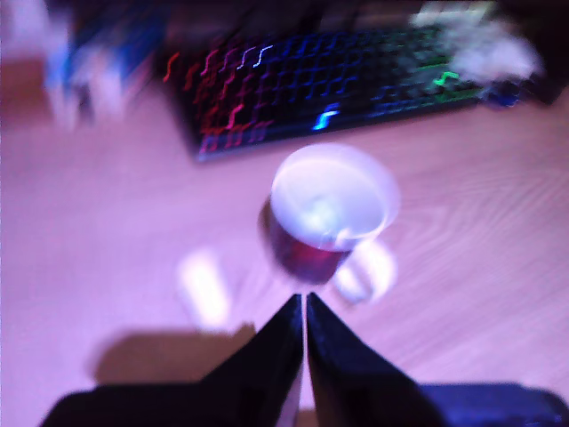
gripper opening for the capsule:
0.030 metres.
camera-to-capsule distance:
0.280 metres.
